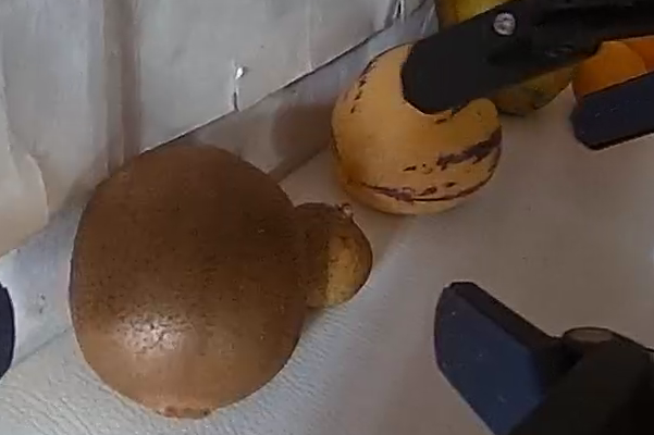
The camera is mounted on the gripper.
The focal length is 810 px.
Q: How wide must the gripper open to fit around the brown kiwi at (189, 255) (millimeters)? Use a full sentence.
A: Measured across, the brown kiwi at (189, 255) comes to 55 mm.
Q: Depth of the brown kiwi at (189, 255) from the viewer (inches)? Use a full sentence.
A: The brown kiwi at (189, 255) sits 6.6 in from the camera.
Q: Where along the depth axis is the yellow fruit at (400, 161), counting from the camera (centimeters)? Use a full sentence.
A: The yellow fruit at (400, 161) sits 22.5 cm from the camera.
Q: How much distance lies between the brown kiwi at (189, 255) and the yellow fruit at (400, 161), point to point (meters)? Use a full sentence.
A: The direct distance between the brown kiwi at (189, 255) and the yellow fruit at (400, 161) works out to 0.082 m.
